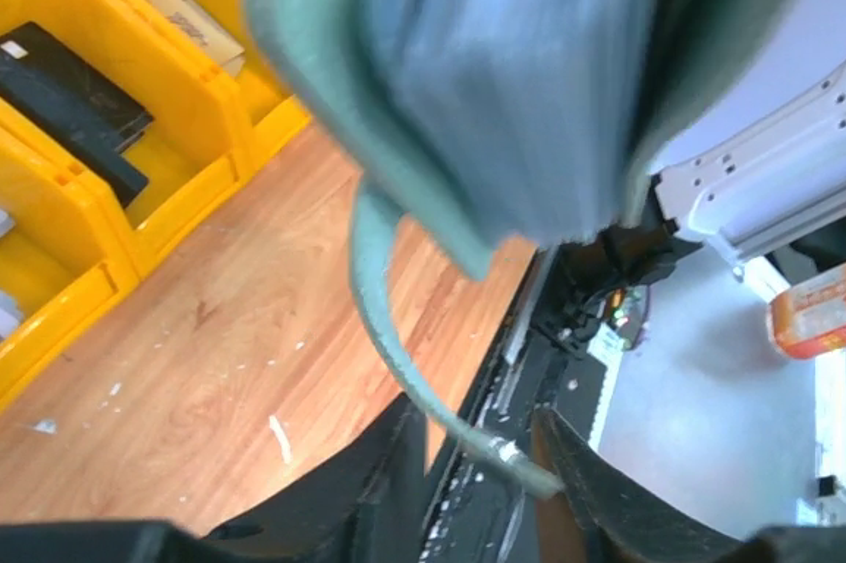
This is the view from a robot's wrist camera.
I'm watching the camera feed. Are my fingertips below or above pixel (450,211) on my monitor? Below.
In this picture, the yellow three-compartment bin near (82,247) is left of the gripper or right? Left.
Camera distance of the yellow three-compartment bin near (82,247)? 14 inches.
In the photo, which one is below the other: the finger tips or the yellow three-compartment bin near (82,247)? The finger tips.
